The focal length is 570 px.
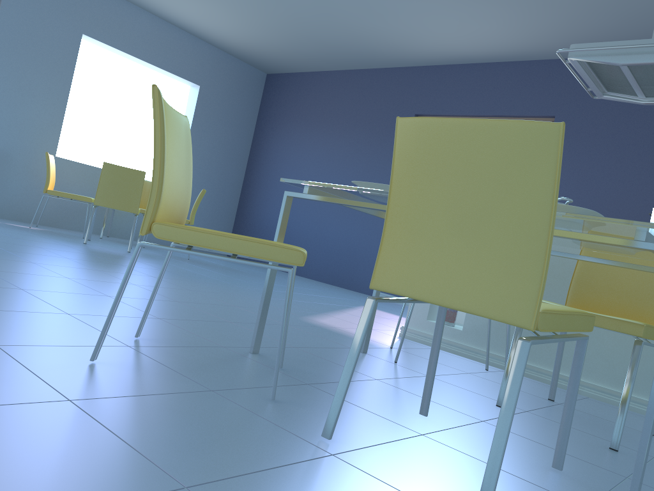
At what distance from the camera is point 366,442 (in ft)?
4.07

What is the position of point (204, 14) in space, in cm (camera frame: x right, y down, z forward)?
(-128, -241, 591)

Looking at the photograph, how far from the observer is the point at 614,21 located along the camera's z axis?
4.21 metres

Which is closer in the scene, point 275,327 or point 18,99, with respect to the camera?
point 275,327

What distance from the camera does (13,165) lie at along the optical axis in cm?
544

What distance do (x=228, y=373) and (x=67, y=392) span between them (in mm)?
497

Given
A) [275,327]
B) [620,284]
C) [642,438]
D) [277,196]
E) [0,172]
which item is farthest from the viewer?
[277,196]

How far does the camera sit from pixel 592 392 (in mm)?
2505

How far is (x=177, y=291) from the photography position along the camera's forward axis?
3000mm

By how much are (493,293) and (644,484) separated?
29.7 inches

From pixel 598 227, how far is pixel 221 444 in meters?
0.96

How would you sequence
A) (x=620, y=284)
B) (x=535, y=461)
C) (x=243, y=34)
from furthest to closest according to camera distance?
(x=243, y=34) → (x=620, y=284) → (x=535, y=461)

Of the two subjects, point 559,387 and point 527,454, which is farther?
point 559,387

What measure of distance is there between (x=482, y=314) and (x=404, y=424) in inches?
20.4

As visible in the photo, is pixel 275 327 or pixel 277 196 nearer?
pixel 275 327

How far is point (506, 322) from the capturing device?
1038 mm

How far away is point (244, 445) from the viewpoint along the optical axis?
107 centimetres

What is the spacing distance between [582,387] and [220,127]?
18.6ft

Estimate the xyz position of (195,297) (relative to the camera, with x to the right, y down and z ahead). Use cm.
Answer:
(-68, 27, 293)

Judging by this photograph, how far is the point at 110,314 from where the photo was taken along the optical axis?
1.38 metres

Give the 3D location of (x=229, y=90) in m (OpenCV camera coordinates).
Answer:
(-1.23, -1.96, 7.18)

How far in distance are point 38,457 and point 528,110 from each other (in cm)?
515

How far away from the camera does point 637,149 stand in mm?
4569
